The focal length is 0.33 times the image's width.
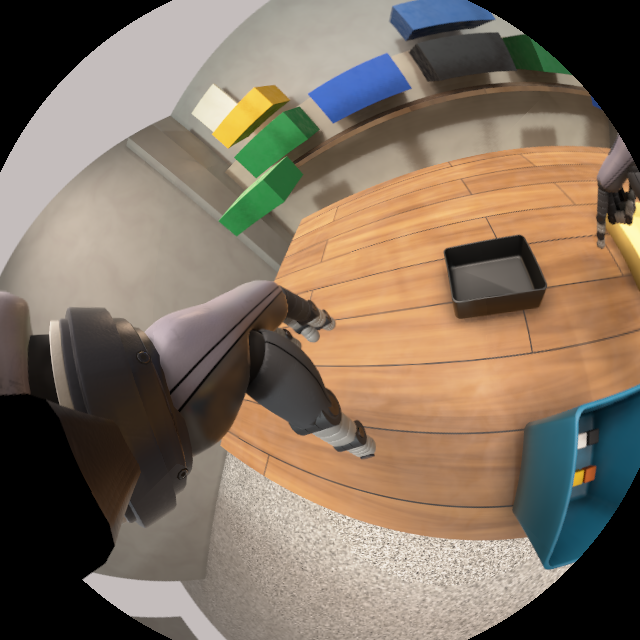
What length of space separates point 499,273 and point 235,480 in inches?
84.81

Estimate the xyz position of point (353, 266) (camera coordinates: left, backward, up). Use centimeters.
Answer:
(-7.9, -48.8, 12.7)

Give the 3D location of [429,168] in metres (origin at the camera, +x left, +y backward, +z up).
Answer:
(-0.360, -0.508, 0.499)

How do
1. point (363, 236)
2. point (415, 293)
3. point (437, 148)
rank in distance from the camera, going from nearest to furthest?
point (415, 293)
point (363, 236)
point (437, 148)

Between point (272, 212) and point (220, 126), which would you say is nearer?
point (220, 126)

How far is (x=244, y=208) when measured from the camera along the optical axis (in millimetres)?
989

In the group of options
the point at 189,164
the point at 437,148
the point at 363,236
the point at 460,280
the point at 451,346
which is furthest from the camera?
the point at 189,164

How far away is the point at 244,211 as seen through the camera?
1008 mm

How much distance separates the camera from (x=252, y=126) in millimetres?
1175

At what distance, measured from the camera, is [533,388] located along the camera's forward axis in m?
0.16

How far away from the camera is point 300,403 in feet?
0.27

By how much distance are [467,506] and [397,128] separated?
7.388 ft

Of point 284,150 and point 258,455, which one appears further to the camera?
point 284,150

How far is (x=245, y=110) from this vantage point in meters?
0.97

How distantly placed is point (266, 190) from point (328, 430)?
1.06 m

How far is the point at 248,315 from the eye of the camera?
8.0cm

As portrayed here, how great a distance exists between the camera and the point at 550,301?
0.18 metres

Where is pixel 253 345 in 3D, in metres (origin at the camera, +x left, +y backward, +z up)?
(0.024, -0.074, -0.009)

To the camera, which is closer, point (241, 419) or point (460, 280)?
point (460, 280)

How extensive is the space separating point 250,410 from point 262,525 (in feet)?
4.84

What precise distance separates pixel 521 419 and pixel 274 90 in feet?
7.25

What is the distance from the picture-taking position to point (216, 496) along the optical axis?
4.566 feet

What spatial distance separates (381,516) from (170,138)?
3.09 m
